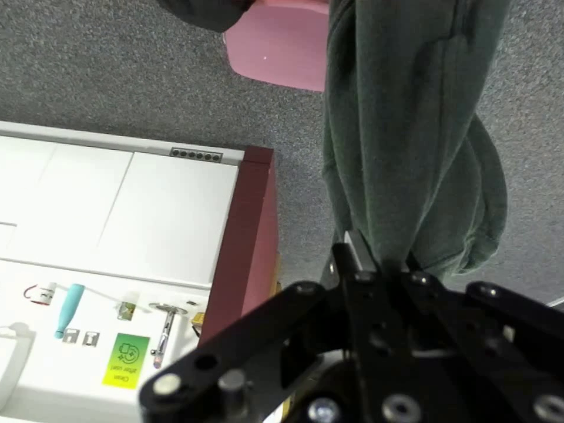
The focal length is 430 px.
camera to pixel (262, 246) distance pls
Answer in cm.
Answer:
about 237.2 centimetres
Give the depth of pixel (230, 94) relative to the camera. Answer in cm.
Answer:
about 203.1 centimetres
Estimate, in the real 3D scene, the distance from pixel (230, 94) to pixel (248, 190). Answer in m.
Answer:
about 0.513 metres
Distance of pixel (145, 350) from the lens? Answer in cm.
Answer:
about 258.5 centimetres
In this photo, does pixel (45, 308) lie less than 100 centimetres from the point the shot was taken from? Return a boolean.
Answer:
false
